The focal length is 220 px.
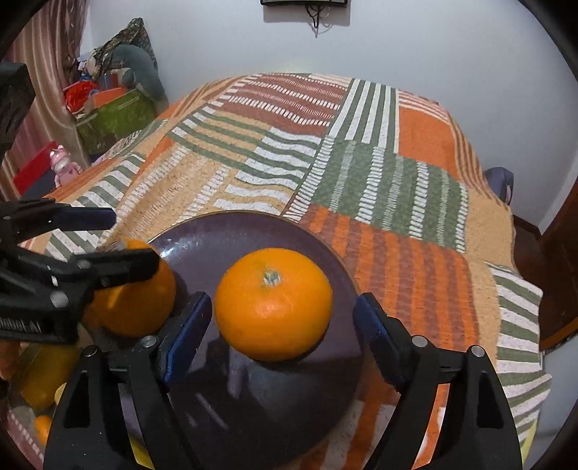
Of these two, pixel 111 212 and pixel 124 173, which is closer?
pixel 111 212

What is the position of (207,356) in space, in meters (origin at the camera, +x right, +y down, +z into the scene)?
(-0.048, 0.074, 0.122)

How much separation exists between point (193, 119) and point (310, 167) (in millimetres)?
183

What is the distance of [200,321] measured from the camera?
9.5 cm

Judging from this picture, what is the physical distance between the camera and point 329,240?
0.19 m

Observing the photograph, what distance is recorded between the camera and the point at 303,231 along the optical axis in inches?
6.42

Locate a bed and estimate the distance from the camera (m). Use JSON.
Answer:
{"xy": [426, 145], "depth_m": 0.268}

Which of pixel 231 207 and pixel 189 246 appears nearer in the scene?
pixel 189 246

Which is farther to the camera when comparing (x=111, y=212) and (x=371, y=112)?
(x=371, y=112)

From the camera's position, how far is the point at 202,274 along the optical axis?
15.6 centimetres

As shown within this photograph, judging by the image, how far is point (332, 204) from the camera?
23.4cm

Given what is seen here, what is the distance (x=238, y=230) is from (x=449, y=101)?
122.5cm

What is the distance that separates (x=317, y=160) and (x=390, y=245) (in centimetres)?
14.6

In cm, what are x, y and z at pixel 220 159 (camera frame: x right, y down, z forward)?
(-7.5, -9.7, 25.4)

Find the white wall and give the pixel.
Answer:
[434,43]

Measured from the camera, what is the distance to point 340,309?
0.13 m

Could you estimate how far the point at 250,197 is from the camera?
22.5cm

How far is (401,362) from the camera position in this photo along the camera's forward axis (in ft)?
0.20

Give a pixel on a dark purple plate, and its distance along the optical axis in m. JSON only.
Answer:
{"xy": [224, 235], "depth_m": 0.170}

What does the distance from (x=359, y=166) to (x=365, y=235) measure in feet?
0.36
